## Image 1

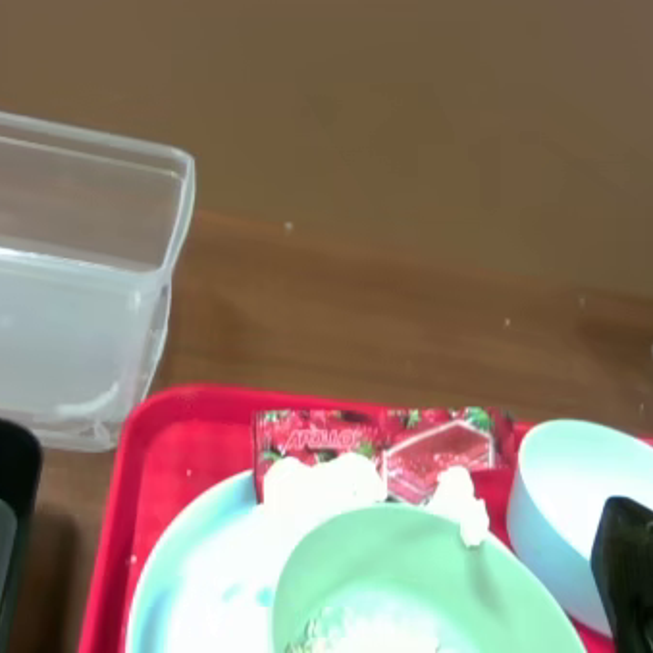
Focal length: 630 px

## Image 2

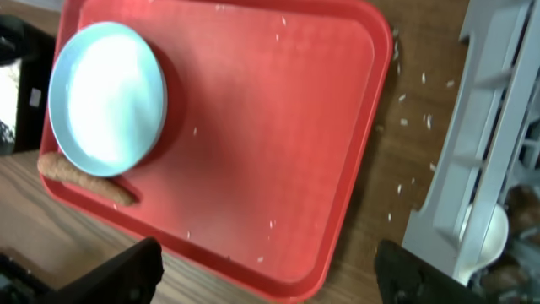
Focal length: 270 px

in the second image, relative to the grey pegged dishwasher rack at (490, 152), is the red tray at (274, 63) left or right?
left
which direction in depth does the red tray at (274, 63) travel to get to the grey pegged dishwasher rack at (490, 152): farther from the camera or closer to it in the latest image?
closer
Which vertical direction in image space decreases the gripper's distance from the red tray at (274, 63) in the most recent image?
up
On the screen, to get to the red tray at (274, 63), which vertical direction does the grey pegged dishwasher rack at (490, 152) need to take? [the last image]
up
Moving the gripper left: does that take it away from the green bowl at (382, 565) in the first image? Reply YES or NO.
YES
